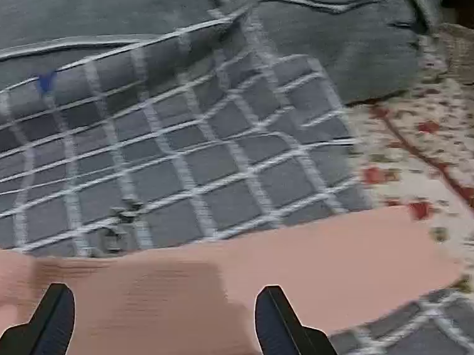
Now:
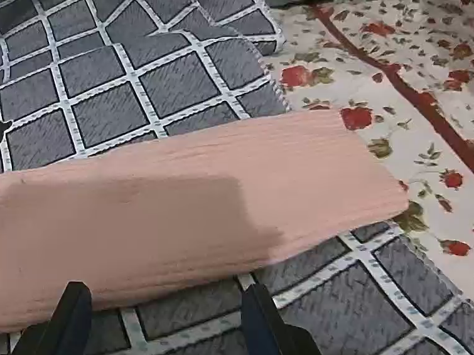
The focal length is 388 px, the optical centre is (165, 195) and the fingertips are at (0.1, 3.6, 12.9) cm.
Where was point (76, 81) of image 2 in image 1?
[198, 172]
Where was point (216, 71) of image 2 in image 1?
[318, 172]
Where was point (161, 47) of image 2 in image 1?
[266, 146]
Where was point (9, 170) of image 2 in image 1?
[149, 247]
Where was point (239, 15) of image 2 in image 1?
[322, 118]
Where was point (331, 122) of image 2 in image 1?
[403, 216]
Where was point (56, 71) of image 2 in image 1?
[181, 162]
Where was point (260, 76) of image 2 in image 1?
[350, 176]
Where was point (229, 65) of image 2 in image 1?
[325, 167]
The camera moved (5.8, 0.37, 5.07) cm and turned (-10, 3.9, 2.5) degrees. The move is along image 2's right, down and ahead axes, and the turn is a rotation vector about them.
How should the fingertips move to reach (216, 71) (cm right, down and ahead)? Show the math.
Same point in image 1: (318, 172)
Lens distortion: too large to triangulate
Depth ~ 21.1 cm
Right of the camera ~ 2.9 cm
Down from the camera ~ -7.1 cm
From the fingertips = (right, down, depth) - fingertips = (2.9, -7.1, 21.1) - (0.1, 3.6, 12.9) = (2.8, -10.7, 8.2) cm
Would closing now pinch that exact spot? no
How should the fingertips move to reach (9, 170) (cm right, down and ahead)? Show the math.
Same point in image 1: (149, 247)
Lens distortion: too large to triangulate
Depth ~ 19.9 cm
Right of the camera ~ -8.5 cm
Down from the camera ~ -1.4 cm
From the fingertips = (right, down, depth) - fingertips = (-8.5, -1.4, 19.9) - (0.1, 3.6, 12.9) = (-8.6, -5.0, 7.0) cm
Would closing now pinch that exact spot? no
